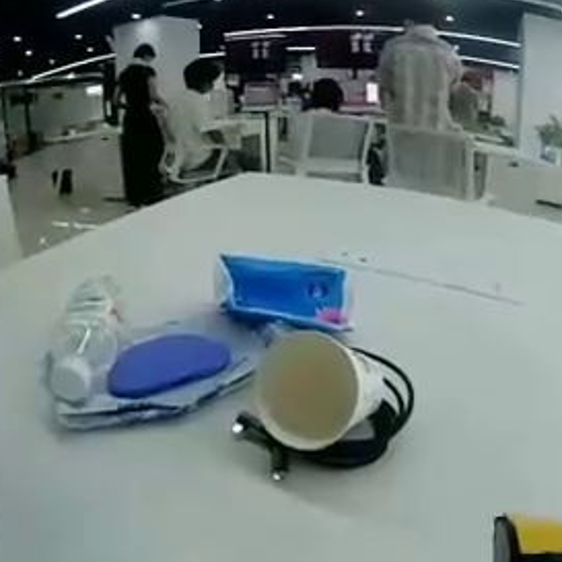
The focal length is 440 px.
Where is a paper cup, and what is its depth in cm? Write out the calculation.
Position in the image: (318, 388)
Endpoints: (262, 362), (359, 422)
Span in the image = √((359 − 262)² + (422 − 362)²) = 114 px
Actual span ≈ 7.2 cm
Distance from the camera = focal length × actual span / span in the image = 440 × 7.2 / 114 = 27.8 cm
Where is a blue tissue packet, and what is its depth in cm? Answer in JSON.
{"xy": [303, 295], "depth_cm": 44.2}
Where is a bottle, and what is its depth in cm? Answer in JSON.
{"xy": [89, 338], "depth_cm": 34.8}
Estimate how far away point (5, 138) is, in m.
4.727
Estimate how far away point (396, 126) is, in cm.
185.5
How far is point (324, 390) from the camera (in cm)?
25.3
